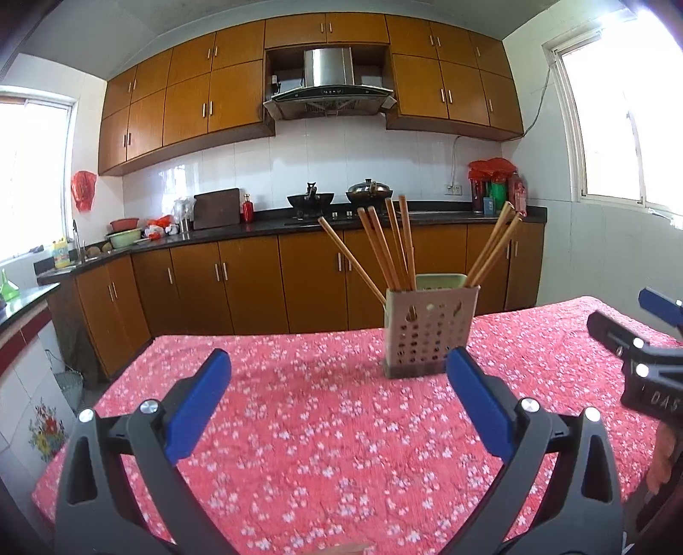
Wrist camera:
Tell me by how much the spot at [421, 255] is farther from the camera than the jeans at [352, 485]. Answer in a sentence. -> I don't see any jeans in this image.
Which of these is closer to the viewer: the spot at [280, 359] or the red flowered tablecloth at [342, 427]? Tell me briefly. -> the red flowered tablecloth at [342, 427]
Depth estimate for the spot at [277, 125], please. Tell me briefly. -> Close to 70.2 inches.
Which sits in front relative to the camera, the beige perforated utensil holder at [430, 335] or the spot at [138, 217]? Answer in a sentence. -> It looks like the beige perforated utensil holder at [430, 335] is nearer.
